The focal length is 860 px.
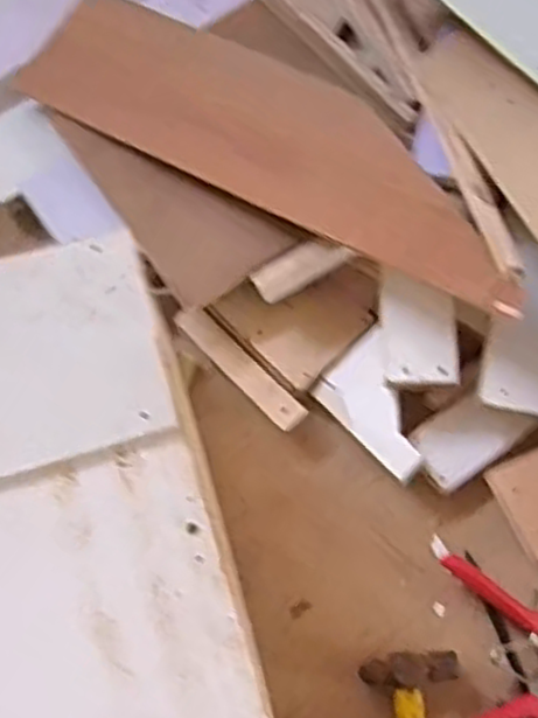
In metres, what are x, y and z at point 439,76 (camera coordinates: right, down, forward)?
(0.143, -0.236, 0.759)

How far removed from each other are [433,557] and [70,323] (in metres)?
0.409

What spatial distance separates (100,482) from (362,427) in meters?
0.347

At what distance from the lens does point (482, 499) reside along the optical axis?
0.726 m

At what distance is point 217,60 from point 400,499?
43.0 centimetres

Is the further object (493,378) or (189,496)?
(493,378)

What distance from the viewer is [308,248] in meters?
0.732

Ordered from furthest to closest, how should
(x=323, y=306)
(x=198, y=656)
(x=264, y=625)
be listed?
(x=323, y=306) → (x=264, y=625) → (x=198, y=656)

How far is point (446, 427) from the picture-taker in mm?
728

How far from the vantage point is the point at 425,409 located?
751 mm

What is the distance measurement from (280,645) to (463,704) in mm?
158

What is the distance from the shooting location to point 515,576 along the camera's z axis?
71.4 cm

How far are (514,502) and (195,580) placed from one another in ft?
1.212

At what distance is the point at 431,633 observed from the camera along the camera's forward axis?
691 mm

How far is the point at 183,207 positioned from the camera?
773 millimetres

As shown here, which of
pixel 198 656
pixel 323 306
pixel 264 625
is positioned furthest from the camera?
pixel 323 306

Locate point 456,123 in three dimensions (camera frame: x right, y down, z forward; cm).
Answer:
(15.4, -19.2, 73.8)

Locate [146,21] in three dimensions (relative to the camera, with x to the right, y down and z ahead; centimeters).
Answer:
(-11.4, -31.0, 83.1)

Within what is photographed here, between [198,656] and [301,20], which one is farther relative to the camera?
[301,20]

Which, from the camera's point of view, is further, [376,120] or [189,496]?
[376,120]

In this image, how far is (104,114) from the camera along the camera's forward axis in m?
0.818

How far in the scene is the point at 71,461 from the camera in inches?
16.76

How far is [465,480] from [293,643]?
0.649ft
